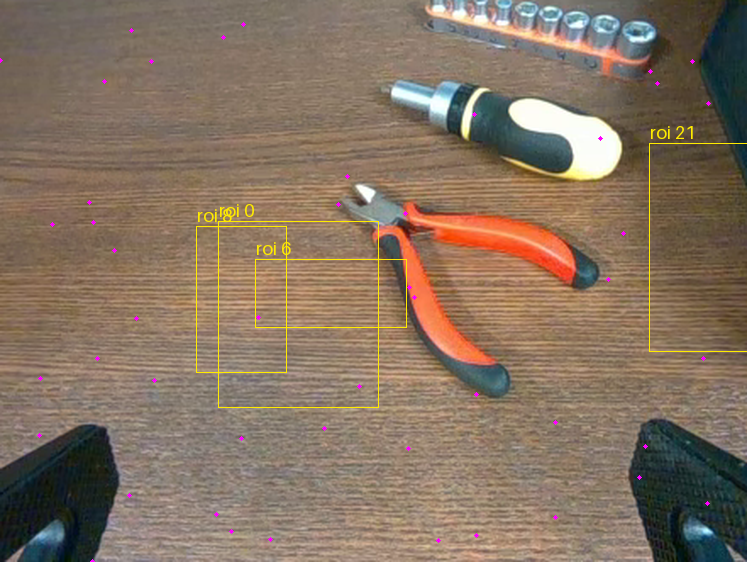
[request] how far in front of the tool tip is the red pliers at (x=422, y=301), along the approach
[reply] Approximately 11.0 cm
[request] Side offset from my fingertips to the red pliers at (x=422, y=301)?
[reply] Right 1.8 cm
